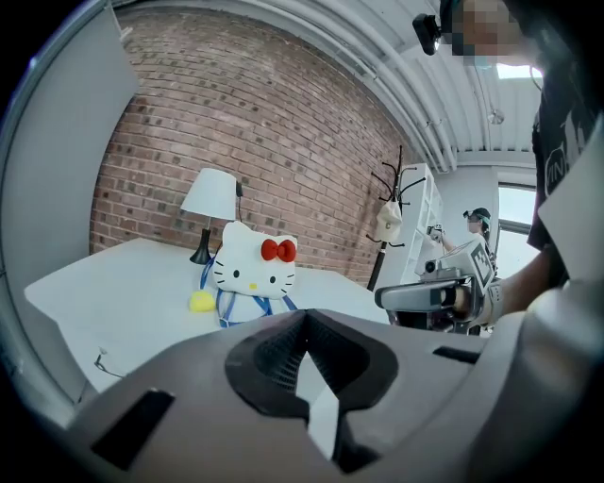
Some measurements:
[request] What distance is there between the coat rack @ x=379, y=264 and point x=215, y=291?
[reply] 97.1 cm.
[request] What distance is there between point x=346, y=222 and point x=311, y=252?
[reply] 36.8 cm.
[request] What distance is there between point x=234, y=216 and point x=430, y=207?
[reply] 171.5 cm.
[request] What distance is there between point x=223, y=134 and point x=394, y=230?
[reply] 115.7 cm.
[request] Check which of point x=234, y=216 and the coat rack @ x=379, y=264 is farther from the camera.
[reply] The coat rack @ x=379, y=264.
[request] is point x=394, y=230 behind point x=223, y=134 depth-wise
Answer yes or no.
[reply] Yes.
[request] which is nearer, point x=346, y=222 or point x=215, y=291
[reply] Point x=215, y=291.
